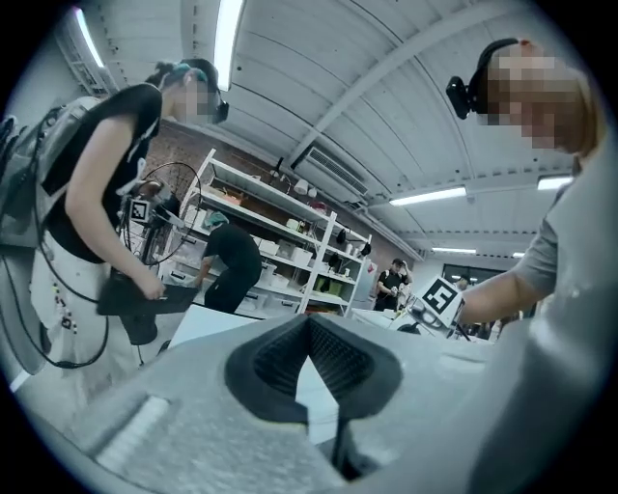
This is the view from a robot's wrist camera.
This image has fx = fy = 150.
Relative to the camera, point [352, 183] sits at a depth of 244.4 centimetres.
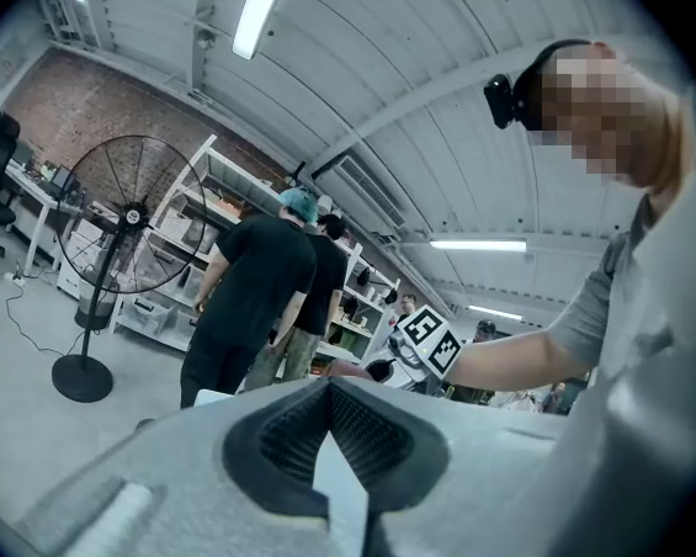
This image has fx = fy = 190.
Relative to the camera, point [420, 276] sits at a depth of 386.8 centimetres.
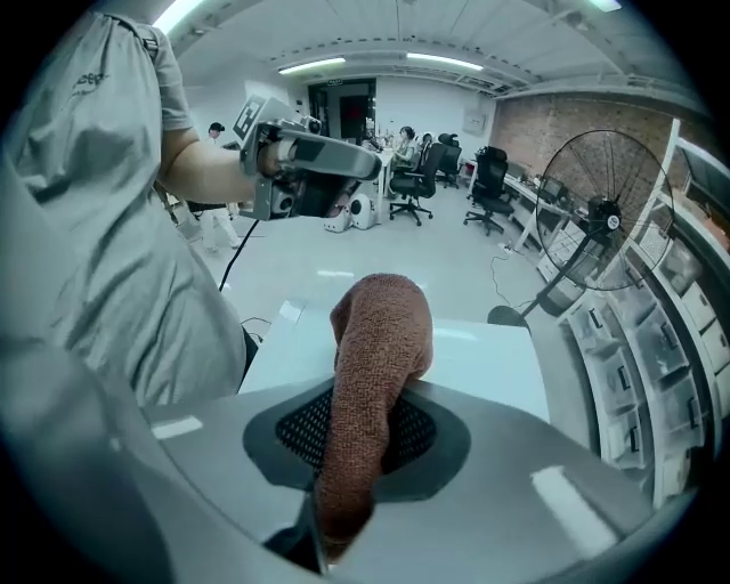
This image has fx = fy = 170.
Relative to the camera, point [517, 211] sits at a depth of 245.6 centimetres.
